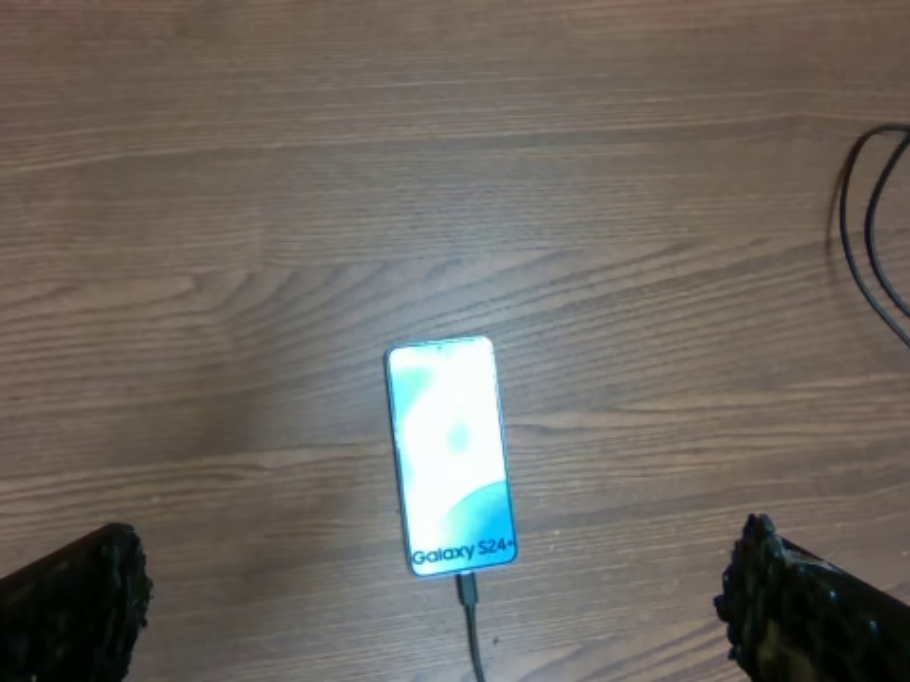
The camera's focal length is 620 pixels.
[INFO] remaining stroke from the jaw tips to the phone (cm): 28.7
